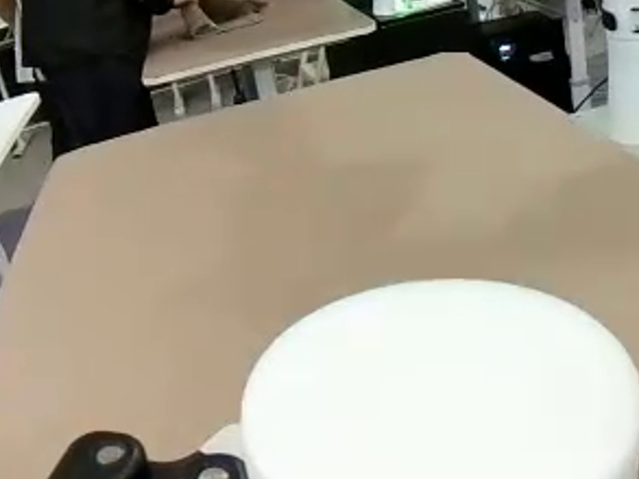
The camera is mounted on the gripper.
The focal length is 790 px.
Operator: Measure how far the surface at (x=22, y=125) and the cap at (x=441, y=434) are from each other. (in centimetres)
Robot: Best guess: 142.0 cm.
Operator: At what distance from the camera does the cap at (x=441, y=434) appear? (in centimetres)
Robot: 8.9 cm from the camera.
Operator: What distance is the surface at (x=371, y=205) from the camera at? (in centimetres)
Robot: It's about 70.2 cm away.
Operator: Which one's nearer, the surface at (x=367, y=284) or the surface at (x=20, y=268)?
Robot: That would be the surface at (x=367, y=284).
Operator: Tell me the distance from the viewpoint to the surface at (x=627, y=430). (in centimetres)
Robot: Maybe 8.5 cm.
Operator: Depth of the surface at (x=173, y=386) from the viewer? (in centimetres)
Robot: Roughly 51.8 cm from the viewpoint.
Operator: Okay, the surface at (x=22, y=125) versus the surface at (x=317, y=181): which one's closer to the camera?
Robot: I'd say the surface at (x=317, y=181).
